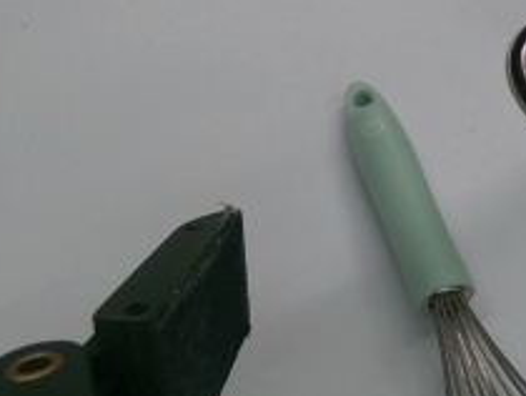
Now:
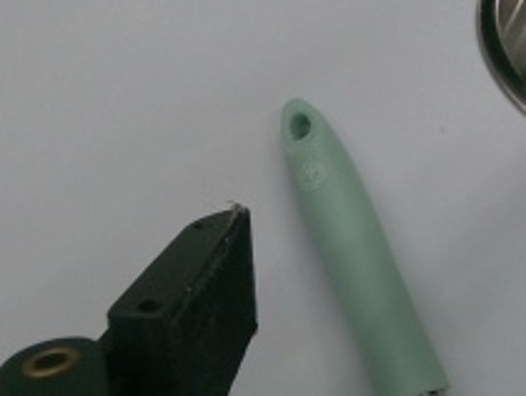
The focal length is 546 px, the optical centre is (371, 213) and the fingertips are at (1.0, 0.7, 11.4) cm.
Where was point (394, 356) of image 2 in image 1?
[426, 246]
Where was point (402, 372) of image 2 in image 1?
[432, 262]
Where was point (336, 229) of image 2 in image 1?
[389, 166]
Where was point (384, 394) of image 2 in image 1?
[415, 289]
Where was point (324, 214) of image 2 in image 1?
[379, 155]
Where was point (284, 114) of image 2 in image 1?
[347, 92]
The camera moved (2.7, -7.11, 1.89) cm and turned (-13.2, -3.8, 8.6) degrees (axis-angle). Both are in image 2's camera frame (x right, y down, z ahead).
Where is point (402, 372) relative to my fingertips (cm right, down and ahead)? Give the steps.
Match in image 1: (432, 262)
Lens distortion: small
With the camera's turn undone = (432, 262) rotated by (13.2, 3.8, -8.6) degrees = (467, 123)
Disparity in y = 123 - 372 = -249 px
Pixels from centre = 123 - 213 = -90 px
Depth = (focal length × move down - pixels from centre × move ahead) / disparity = (546 × (-7.11) - (-90) × 1.89) / (-249) = (-3882.06 - (-170.1)) / (-249) = -3711.96 / (-249) = 14.9 cm
Right of the camera = (x - centre x) × depth / focal length = (402 - 371) × 14.9 / 546 = 0.8 cm
Down from the camera = (y - centre y) × depth / focal length = (372 - 213) × 14.9 / 546 = 4.3 cm
Offset = (right, down, depth) - fingertips = (0.8, 4.3, 14.9) - (1.0, 0.7, 11.4) = (-0.2, 3.6, 3.5) cm
Between the fingers? no
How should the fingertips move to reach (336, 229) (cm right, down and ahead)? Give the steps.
Match in image 1: (389, 166)
Lens distortion: small
With the camera's turn undone = (389, 166) rotated by (13.2, 3.8, -8.6) degrees = (410, 29)
Disparity in y = 29 - 229 = -200 px
Pixels from centre = 29 - 213 = -184 px
Depth = (focal length × move down - pixels from centre × move ahead) / disparity = (546 × (-7.11) - (-184) × 1.89) / (-200) = (-3882.06 - (-347.76)) / (-200) = -3534.3 / (-200) = 17.7 cm
Right of the camera = (x - centre x) × depth / focal length = (336 - 371) × 17.7 / 546 = -1.1 cm
Down from the camera = (y - centre y) × depth / focal length = (229 - 213) × 17.7 / 546 = 0.5 cm
Offset = (right, down, depth) - fingertips = (-1.1, 0.5, 17.7) - (1.0, 0.7, 11.4) = (-2.1, -0.2, 6.3) cm
Between the fingers? no
